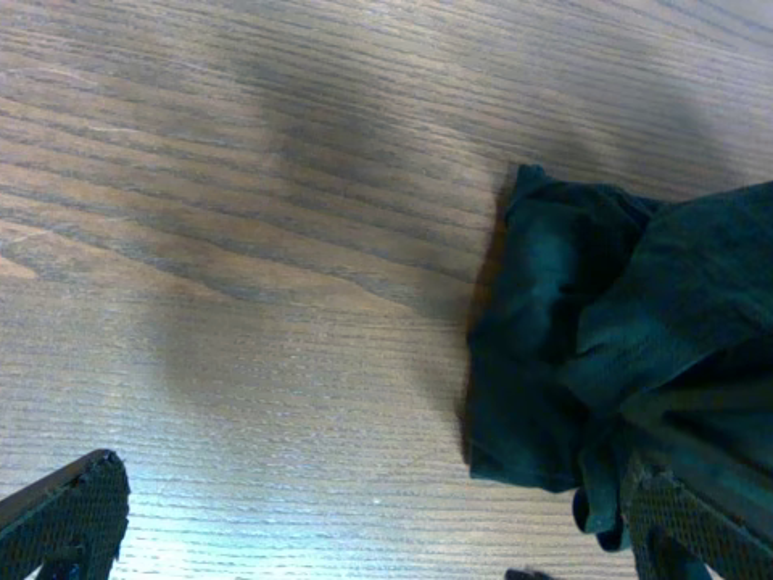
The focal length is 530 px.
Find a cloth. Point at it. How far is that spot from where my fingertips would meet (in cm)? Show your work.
Where the fingertips would meet: pixel (361, 476), depth ≈ 9.5 cm
Cloth: pixel (604, 331), depth ≈ 20.7 cm
Ahead = object depth - fingertip depth = 20.7 - 9.5 = 11.2 cm
Right of the fingertips ≈ 9.6 cm
Down from the fingertips ≈ -1.8 cm
Straight-line distance = sqrt(ahead^2 + right^2 + down^2) = sqrt(11.2^2 + 9.6^2 + (-1.8)^2) = 14.9 cm
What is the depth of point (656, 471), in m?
0.084
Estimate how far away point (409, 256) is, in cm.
25.0
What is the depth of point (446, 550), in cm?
23.1
